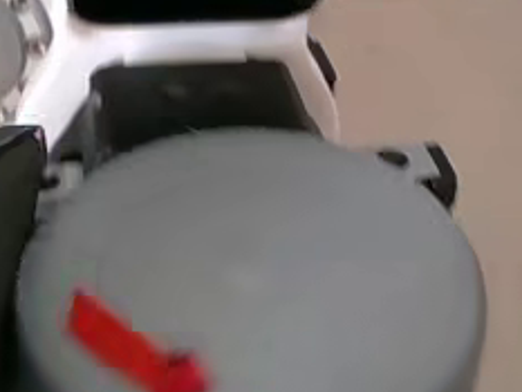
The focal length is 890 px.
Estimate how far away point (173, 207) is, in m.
0.096
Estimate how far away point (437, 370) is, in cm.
7.9
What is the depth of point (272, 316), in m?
0.082
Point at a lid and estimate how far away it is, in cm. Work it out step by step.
Position in the image: (249, 294)
Edges: (16, 304), (474, 387)
Size in pixels = √((474 − 16)² + (387 − 304)²) = 465 px
Physical size ≈ 4.3 cm
Depth = focal length × physical size ÷ size in pixels = 890 × 4.3 ÷ 465 = 8.2 cm
